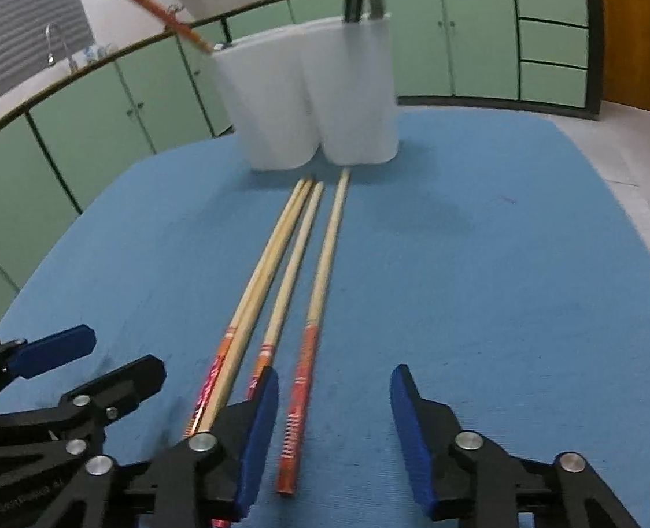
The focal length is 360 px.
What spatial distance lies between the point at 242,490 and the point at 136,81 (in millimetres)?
1795

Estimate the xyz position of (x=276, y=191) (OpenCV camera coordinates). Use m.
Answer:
(-0.039, -0.058, 0.279)

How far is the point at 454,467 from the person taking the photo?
67 millimetres

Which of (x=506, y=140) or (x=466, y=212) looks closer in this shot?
(x=466, y=212)

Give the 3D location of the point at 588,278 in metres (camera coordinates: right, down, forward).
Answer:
(0.139, 0.006, 0.150)

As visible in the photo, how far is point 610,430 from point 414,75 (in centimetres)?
194.4

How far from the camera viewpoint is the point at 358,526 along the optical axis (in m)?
0.10

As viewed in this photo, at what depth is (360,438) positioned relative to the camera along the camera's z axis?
12.3 cm

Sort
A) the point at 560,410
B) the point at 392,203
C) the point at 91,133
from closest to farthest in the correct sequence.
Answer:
the point at 560,410 < the point at 392,203 < the point at 91,133

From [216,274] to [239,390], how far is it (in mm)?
89

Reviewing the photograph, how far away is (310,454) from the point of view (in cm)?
12.2

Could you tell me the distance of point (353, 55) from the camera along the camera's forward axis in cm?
21.5

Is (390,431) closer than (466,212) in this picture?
Yes

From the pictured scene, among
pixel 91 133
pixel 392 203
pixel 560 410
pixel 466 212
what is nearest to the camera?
pixel 560 410

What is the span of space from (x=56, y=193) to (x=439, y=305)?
1.51 m

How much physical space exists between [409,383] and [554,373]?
2.83 inches

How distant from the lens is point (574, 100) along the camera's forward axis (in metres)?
1.36

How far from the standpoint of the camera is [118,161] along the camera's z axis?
4.471 feet

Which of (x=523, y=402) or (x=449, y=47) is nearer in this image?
(x=523, y=402)

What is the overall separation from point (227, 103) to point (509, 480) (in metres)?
0.30

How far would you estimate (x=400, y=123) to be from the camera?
34.0 cm

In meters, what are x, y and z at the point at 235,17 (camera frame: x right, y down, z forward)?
(-0.553, -1.510, 1.731)

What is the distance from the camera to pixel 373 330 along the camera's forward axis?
0.16 m
